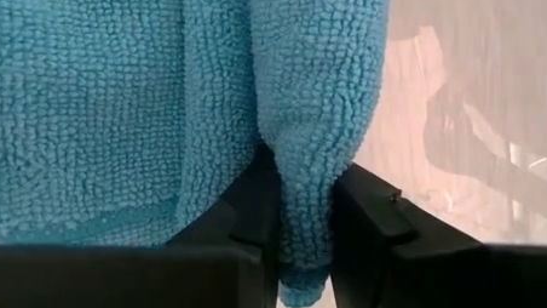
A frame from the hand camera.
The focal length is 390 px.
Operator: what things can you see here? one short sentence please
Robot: there's a blue textured cloth, black gripper fingers and a pale, shiny surface.
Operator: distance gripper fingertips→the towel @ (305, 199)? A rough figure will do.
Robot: 0.03 metres.
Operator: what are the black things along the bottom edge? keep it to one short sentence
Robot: they're the fingers of the gripper.
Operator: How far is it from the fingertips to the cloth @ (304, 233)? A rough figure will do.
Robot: 0.03 metres.
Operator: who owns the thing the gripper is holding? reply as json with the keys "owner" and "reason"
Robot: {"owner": null, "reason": "can't tell who owns it from a photo"}
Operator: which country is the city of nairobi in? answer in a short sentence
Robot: nairobi is in kenya.
